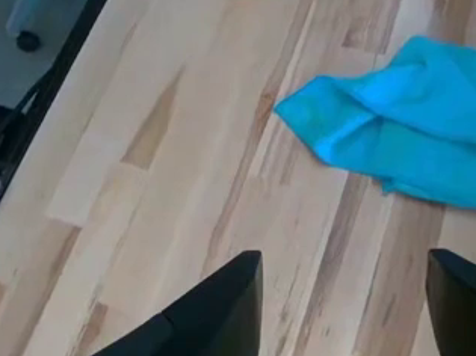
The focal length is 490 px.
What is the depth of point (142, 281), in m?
0.424
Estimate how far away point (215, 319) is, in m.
0.072
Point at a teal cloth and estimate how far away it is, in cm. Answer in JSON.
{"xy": [431, 118], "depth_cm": 41.9}
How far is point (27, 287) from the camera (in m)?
0.436
